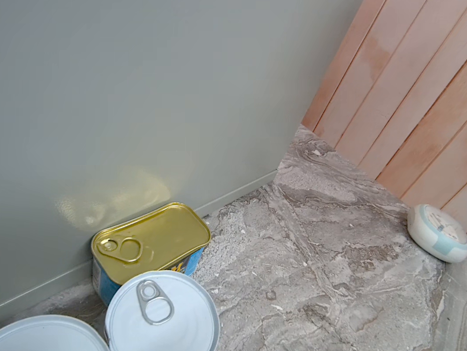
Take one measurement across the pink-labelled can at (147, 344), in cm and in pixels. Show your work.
True size ≈ 7.0 cm
Opposite edges: (108, 348), (218, 337)
Apparent size = √((218 - 108)² + (348 - 337)²) = 111 px
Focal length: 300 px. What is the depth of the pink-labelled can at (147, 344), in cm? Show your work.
Distance = focal length · true size / apparent size = 300 · 7.0 / 111 = 18.9 cm
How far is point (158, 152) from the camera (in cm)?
23.3
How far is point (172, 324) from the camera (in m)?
0.200
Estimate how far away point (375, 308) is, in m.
0.363
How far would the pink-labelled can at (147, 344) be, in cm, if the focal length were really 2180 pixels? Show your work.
Distance = focal length · true size / apparent size = 2180 · 7.0 / 111 = 137.5 cm
